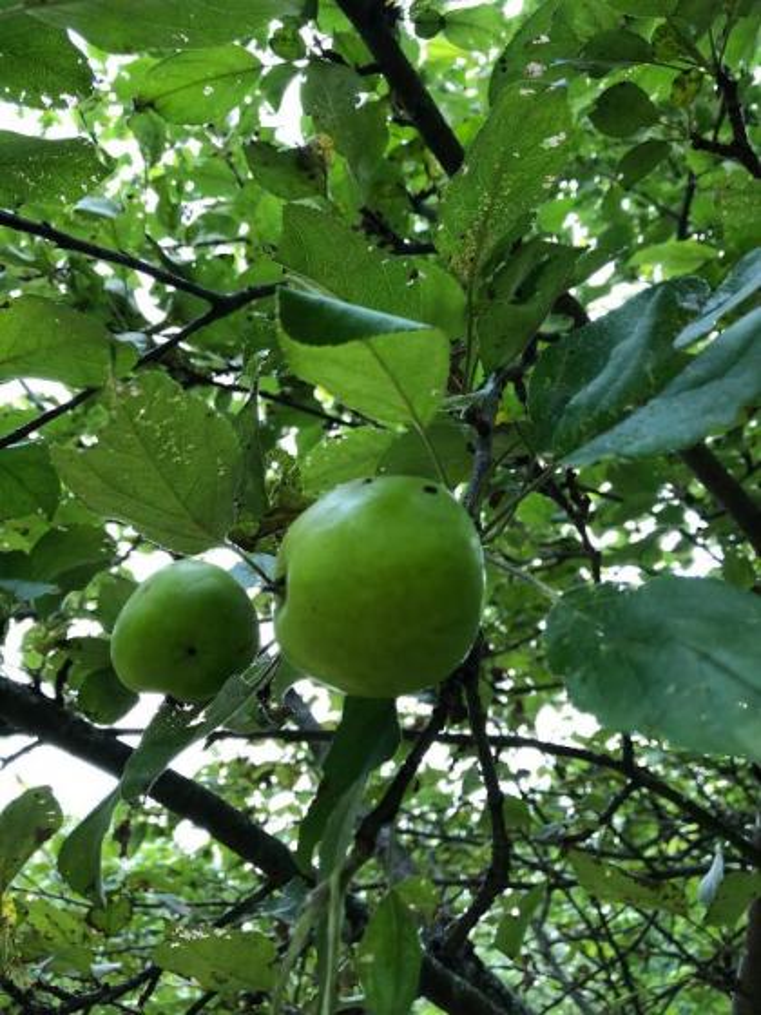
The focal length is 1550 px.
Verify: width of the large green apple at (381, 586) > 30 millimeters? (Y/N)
Y
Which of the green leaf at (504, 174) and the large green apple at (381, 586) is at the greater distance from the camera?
green leaf
